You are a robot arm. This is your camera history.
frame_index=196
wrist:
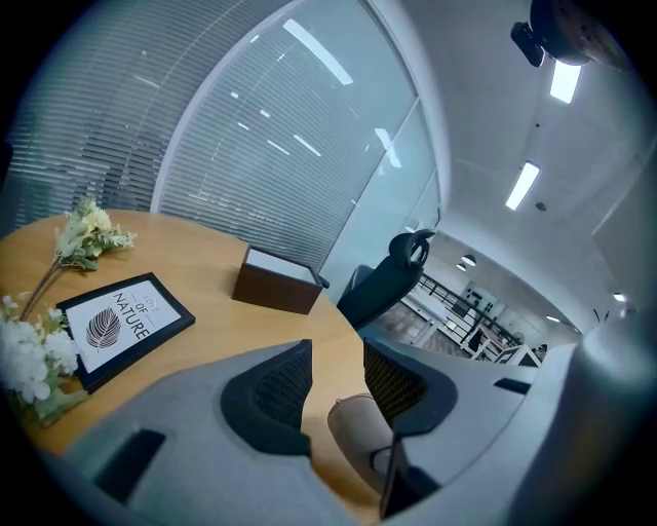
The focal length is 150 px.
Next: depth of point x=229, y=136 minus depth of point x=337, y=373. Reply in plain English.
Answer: Point x=229, y=136 sits 6.6 inches further back.
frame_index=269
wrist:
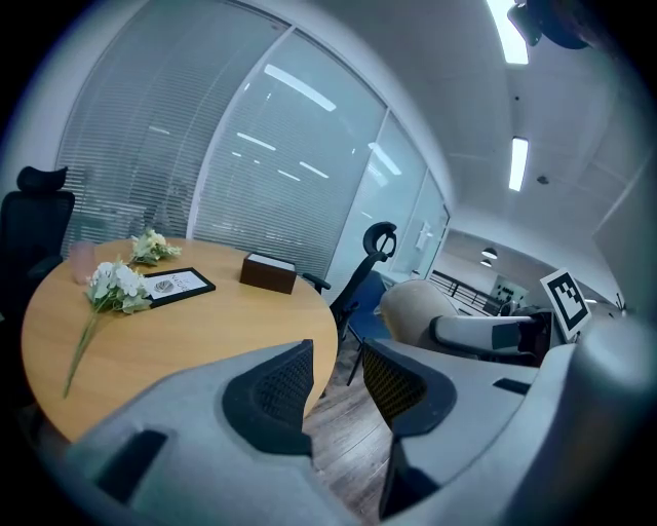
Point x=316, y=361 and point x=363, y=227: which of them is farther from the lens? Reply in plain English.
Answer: Point x=363, y=227 is the farther one.
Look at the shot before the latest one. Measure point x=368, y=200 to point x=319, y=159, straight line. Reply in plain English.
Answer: Just about 22.1 inches.
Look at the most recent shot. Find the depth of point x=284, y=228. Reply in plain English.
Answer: I'd estimate 40.7 inches.
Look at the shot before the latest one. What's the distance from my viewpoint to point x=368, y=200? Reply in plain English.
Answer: Close to 46.1 inches.
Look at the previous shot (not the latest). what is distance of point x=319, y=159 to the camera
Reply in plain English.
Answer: It's roughly 29.4 inches from the lens.
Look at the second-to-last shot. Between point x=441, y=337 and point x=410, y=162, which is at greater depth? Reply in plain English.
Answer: It would be point x=441, y=337.
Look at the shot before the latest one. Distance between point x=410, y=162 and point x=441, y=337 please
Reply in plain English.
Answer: I get 137.8 inches.
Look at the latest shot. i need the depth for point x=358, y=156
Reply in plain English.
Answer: 44.4 inches from the camera.
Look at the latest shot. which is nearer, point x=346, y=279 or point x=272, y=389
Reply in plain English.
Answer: Point x=272, y=389 is closest.
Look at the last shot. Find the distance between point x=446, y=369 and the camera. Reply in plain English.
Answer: Its depth is about 2.2 inches.
